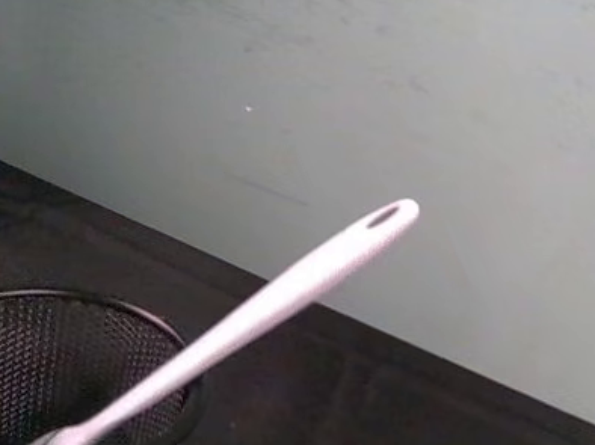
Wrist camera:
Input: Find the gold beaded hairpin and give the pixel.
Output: This image doesn't seem to have a gold beaded hairpin in it.
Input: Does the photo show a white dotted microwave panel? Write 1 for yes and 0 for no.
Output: 0
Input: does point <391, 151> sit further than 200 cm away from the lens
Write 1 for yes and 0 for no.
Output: 0
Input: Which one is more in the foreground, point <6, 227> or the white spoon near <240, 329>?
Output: the white spoon near <240, 329>
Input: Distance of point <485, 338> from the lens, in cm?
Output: 73.0 cm
